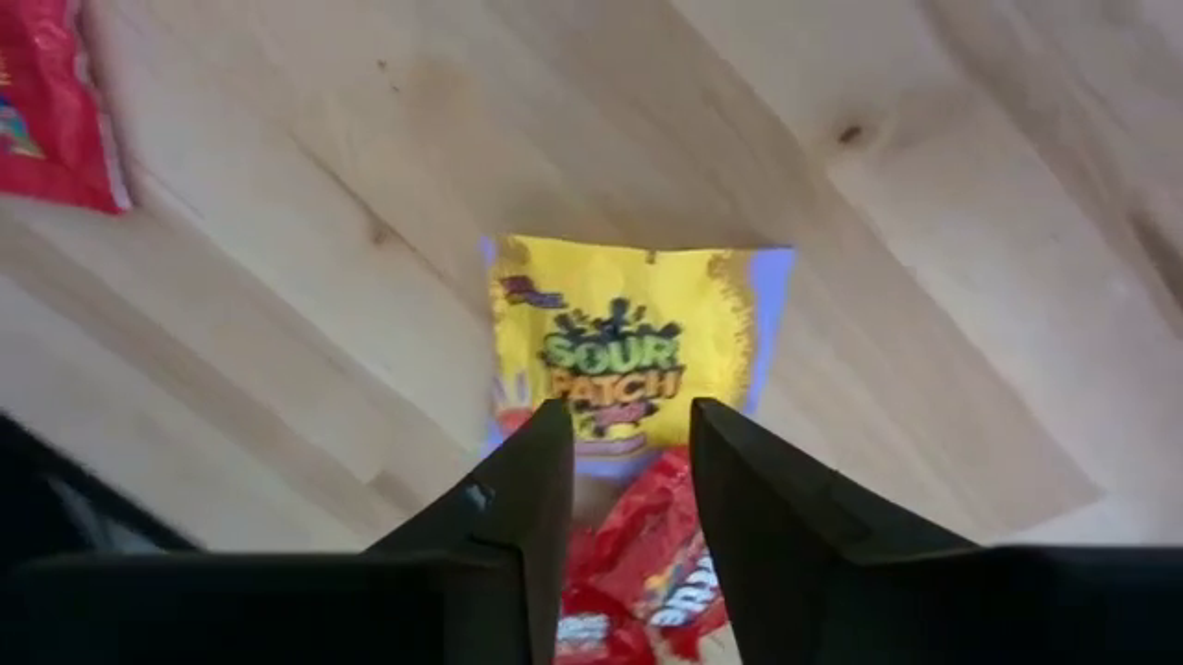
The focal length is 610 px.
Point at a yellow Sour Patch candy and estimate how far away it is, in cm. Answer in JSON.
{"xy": [634, 329], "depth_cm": 14.8}
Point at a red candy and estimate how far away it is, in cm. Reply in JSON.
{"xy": [60, 165], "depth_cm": 16.7}
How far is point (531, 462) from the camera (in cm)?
7.9
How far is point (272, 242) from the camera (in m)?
0.172
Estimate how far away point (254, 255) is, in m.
0.176
